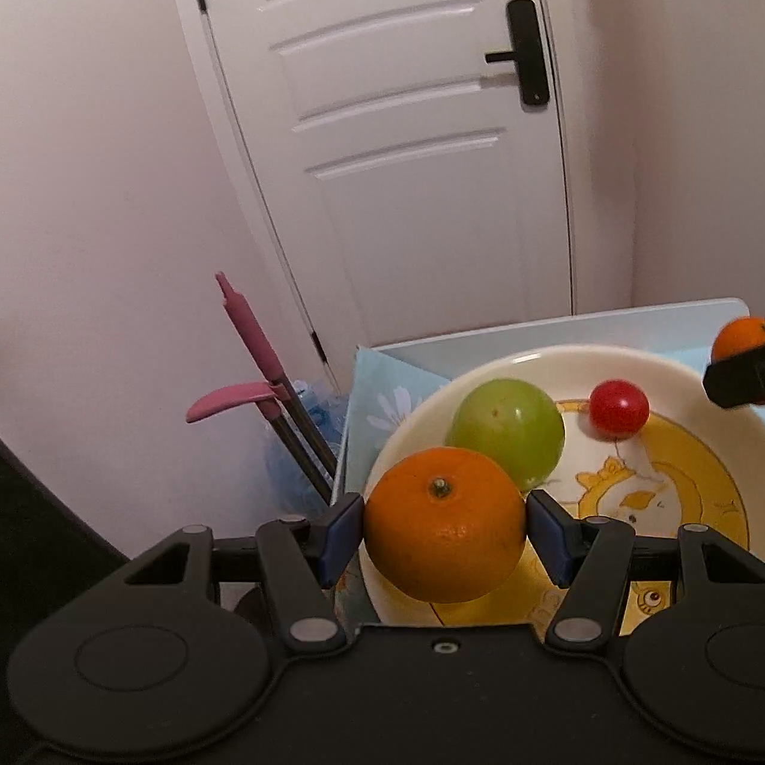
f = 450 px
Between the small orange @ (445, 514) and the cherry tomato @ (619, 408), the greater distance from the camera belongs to the cherry tomato.
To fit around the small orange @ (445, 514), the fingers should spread 5.1 centimetres.
